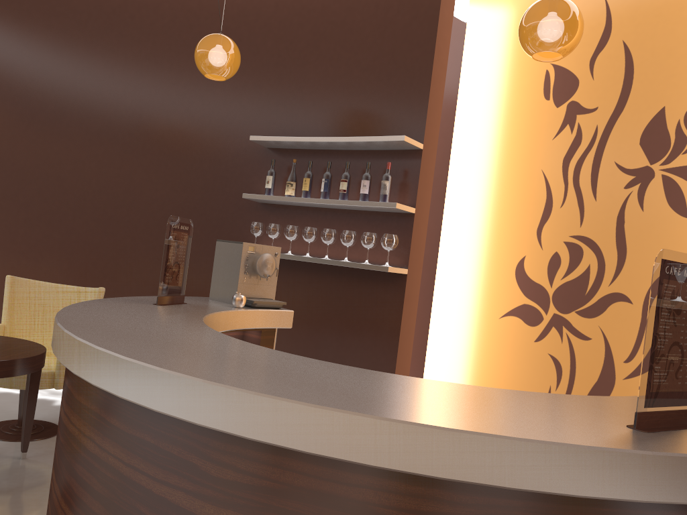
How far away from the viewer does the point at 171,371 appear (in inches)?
53.0

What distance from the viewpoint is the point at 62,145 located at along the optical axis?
17.2 feet

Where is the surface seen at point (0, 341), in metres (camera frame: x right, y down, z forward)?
(-2.04, 0.50, 3.54)

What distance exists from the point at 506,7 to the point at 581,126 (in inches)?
48.8

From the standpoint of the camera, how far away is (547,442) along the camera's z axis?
44.8 inches

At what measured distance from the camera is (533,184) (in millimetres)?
4328

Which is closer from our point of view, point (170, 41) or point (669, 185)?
point (669, 185)

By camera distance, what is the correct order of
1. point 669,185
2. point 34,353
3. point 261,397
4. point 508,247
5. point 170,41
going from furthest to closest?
point 170,41 → point 508,247 → point 669,185 → point 34,353 → point 261,397

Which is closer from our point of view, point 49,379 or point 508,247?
point 49,379

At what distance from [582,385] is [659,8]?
8.13ft

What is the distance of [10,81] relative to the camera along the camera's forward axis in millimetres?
5294

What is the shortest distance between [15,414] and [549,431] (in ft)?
14.1

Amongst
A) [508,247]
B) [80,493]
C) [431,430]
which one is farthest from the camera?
[508,247]

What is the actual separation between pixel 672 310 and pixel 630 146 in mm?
2814

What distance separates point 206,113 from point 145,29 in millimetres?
972

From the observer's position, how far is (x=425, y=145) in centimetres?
411

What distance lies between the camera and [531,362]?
420cm

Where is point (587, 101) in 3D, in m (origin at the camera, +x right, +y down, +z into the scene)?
(1.68, -1.07, 4.09)

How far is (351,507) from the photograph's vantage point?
1.22 metres

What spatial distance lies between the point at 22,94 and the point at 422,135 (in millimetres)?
3644

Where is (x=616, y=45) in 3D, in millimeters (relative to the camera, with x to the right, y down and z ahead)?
(1828, -1416, 3979)

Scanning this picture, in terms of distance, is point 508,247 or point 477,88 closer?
point 508,247

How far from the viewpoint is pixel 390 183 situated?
161 inches
